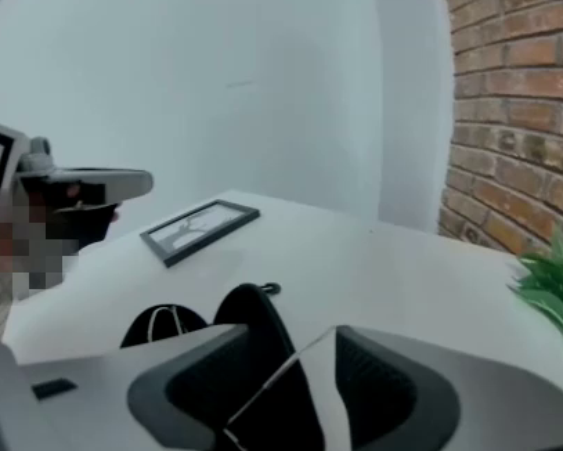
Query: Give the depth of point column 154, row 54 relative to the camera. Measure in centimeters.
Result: 49.6 cm
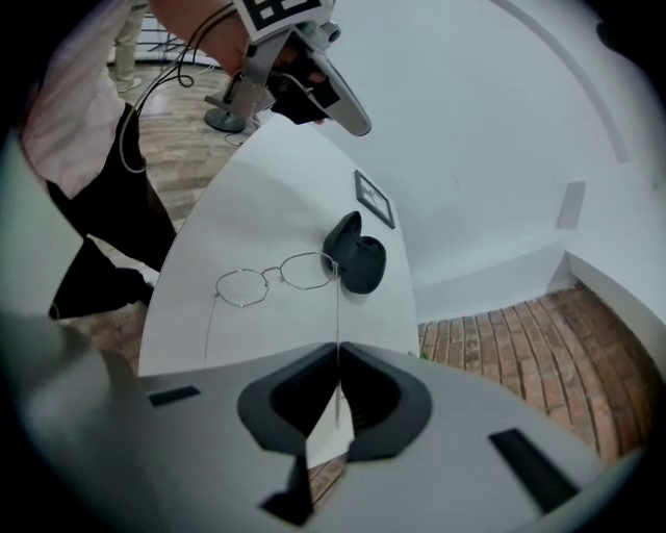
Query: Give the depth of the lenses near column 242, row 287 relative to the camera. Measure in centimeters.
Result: 16.4 cm
